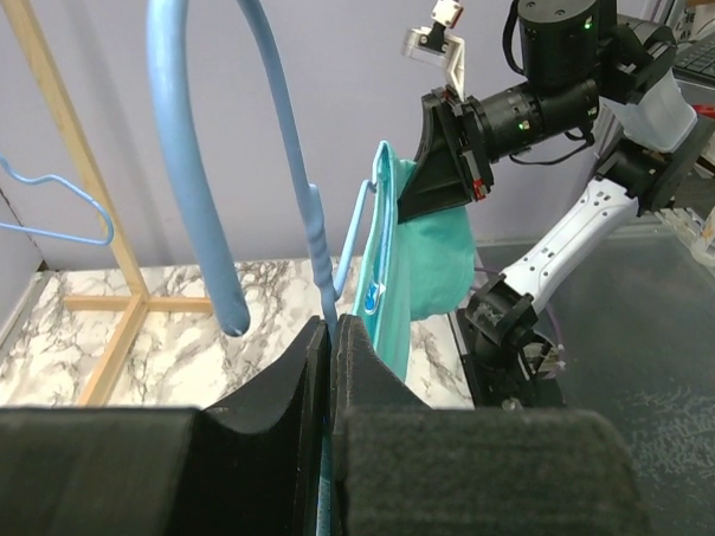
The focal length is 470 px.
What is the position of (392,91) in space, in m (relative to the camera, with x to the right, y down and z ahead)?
(0.055, -0.276, 0.726)

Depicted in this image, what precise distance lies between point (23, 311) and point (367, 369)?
2.945 feet

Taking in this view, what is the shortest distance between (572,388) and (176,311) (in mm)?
638

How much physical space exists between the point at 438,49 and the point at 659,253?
0.746m

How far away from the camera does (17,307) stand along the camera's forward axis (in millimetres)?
794

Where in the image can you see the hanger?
(192, 180)

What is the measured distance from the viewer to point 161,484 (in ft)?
0.098

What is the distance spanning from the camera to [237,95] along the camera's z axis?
0.707 metres

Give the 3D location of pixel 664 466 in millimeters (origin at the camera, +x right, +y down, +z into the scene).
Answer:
(395, 256, 590)

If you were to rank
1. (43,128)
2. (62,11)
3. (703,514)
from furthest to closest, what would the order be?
(43,128) → (62,11) → (703,514)

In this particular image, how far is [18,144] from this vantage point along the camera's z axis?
73.0 cm

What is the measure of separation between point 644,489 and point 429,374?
0.301 metres

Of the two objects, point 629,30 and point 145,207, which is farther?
point 145,207

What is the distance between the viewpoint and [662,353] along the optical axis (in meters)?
0.722

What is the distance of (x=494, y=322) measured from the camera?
0.606 metres

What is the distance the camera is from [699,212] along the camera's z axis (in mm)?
941

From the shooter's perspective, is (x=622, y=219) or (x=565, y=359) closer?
(x=622, y=219)

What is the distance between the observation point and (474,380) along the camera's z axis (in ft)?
2.227
